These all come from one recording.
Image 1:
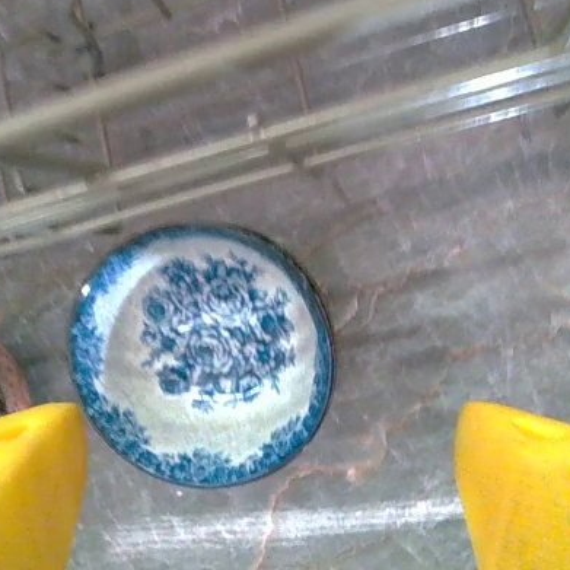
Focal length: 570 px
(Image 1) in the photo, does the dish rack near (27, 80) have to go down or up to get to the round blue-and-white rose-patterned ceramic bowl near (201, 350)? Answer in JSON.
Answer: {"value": "down"}
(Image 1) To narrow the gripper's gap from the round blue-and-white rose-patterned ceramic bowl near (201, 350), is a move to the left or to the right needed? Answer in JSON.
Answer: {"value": "left"}
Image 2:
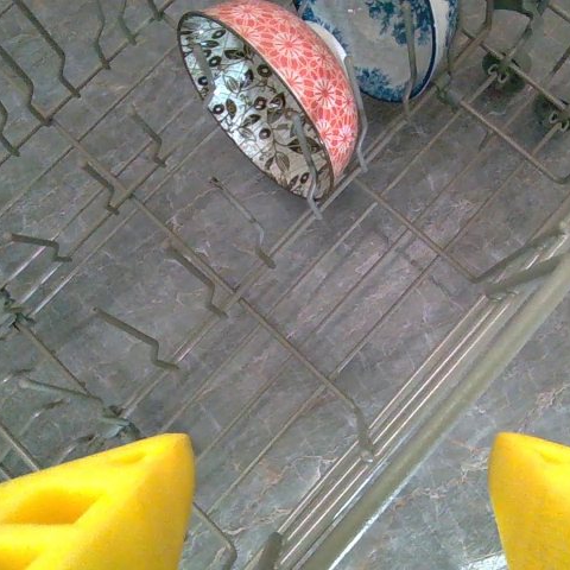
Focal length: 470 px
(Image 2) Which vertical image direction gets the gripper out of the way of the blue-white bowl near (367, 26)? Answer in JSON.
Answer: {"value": "down"}
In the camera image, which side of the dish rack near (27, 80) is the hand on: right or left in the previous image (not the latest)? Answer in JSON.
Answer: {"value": "right"}
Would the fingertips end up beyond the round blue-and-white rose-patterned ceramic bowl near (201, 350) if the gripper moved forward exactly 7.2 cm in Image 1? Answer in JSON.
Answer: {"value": false}
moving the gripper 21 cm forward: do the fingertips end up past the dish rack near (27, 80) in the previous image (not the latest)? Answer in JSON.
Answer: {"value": false}
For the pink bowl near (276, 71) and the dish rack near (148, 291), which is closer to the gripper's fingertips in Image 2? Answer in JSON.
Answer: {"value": "pink bowl"}
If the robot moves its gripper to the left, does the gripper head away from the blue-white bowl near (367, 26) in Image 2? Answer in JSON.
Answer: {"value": true}
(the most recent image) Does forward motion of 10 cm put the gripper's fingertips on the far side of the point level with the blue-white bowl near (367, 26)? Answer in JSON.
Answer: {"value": false}
